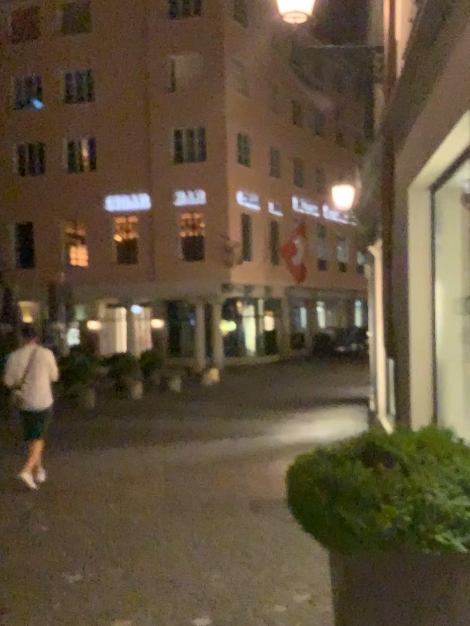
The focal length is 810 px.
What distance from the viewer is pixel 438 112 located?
4519 mm

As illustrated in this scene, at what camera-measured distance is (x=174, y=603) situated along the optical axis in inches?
190

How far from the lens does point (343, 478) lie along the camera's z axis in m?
3.67

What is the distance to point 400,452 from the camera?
3710 mm

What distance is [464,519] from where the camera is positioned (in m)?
3.62

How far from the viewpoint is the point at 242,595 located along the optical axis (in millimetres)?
4889
